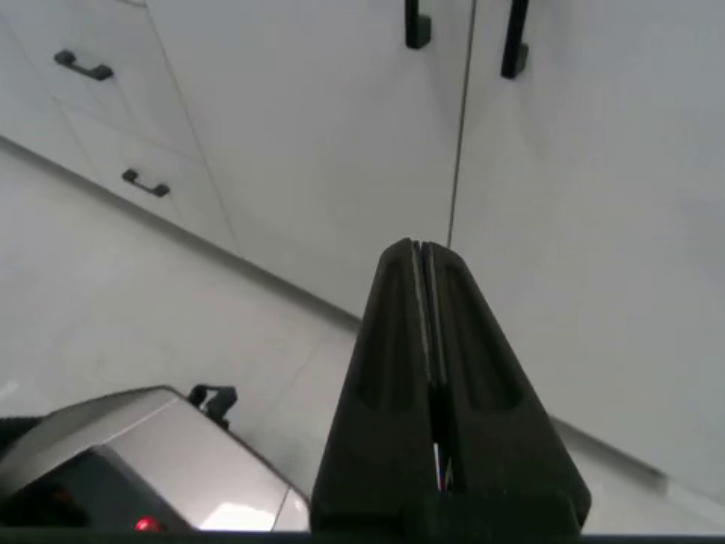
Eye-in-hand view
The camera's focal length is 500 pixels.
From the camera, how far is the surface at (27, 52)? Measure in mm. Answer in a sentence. The distance between the lens and the surface at (27, 52) is 824 mm.
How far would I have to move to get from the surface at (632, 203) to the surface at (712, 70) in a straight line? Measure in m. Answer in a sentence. The distance from the surface at (632, 203) to the surface at (712, 70) is 0.116 m.
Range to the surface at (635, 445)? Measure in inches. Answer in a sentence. The surface at (635, 445) sits 24.3 in from the camera.
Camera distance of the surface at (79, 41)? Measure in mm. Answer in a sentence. From the viewpoint of this photo, the surface at (79, 41) is 705 mm away.
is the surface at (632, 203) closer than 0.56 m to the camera Yes
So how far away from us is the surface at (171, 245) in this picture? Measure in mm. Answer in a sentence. The z-distance from the camera to the surface at (171, 245) is 1098 mm.
